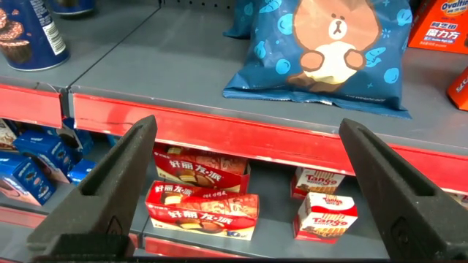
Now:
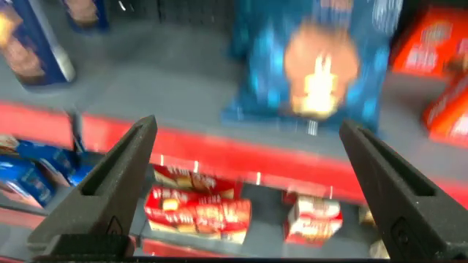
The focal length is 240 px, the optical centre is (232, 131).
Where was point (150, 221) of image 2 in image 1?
[152, 218]
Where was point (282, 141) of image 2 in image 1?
[293, 119]
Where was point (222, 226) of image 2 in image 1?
[228, 223]
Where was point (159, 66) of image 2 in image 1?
[158, 47]
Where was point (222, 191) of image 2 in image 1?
[228, 188]
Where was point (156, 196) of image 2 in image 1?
[157, 191]
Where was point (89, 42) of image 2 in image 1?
[84, 25]
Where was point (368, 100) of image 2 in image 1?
[387, 73]
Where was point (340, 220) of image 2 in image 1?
[354, 215]
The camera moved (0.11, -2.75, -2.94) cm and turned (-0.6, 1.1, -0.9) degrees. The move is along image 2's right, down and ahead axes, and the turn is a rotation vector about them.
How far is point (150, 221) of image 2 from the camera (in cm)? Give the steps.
Same point in image 1: (152, 218)
Lens distortion: small
Corrected for the turn = (152, 218) rotated by (0.6, -1.1, 0.9) degrees = (146, 214)
Parallax in y = 214 - 221 = -7 px, too small to triangulate
Depth by eye ≈ 58.3 cm
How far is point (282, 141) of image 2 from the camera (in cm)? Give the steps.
Same point in image 1: (293, 119)
Lens distortion: small
Corrected for the turn = (293, 119) rotated by (0.6, -1.1, 0.9) degrees = (288, 117)
Parallax in y = 117 - 141 = -24 px
Pixels from centre = 117 - 131 = -14 px
Depth = (focal length × move down - pixels from centre × move ahead) / parallax = (240 × (-2.75) - (-14) × (-2.94)) / (-24) = (-660 - 41.16) / (-24) = -701.16 / (-24) = 29.2 cm
